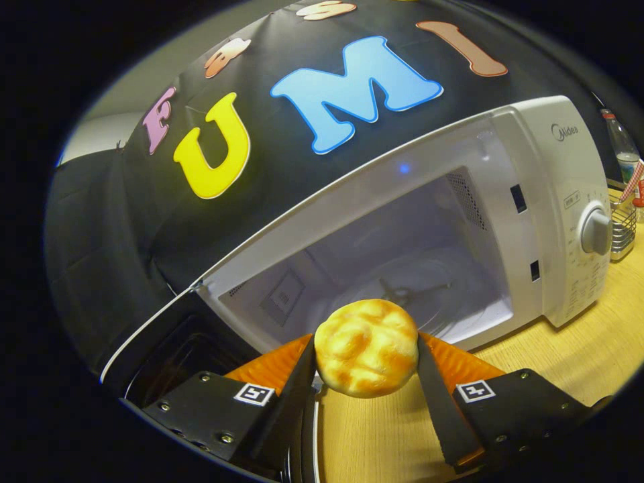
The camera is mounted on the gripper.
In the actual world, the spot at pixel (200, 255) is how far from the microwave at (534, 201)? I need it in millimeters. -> 795 mm
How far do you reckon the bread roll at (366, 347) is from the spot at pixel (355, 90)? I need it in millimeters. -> 535 mm
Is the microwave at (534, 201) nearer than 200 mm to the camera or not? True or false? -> true
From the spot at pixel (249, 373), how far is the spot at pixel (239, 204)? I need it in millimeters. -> 552 mm
